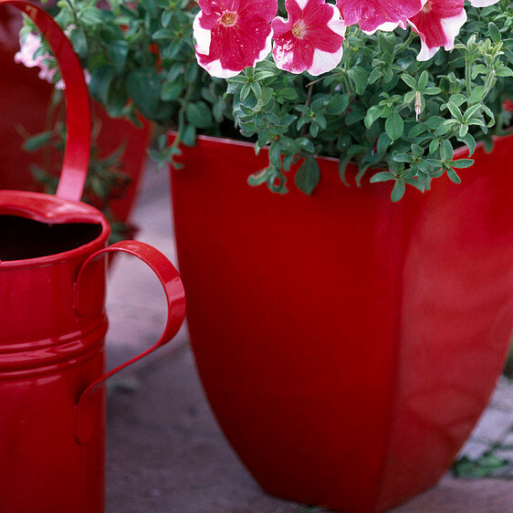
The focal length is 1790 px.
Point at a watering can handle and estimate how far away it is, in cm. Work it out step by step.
Location: (170, 326)
Endpoints: (78, 440), (160, 251)
Apparent size = √((160 − 78)² + (440 − 251)²) = 206 px
Real size ≈ 14.0 cm
Depth = focal length × real size / apparent size = 1790 × 14.0 / 206 = 121.7 cm
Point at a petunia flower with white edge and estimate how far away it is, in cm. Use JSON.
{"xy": [308, 33], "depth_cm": 114.2}
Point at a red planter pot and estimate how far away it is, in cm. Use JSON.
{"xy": [349, 319], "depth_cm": 128.8}
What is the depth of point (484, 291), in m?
1.34
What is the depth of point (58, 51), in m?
1.28
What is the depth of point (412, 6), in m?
1.14
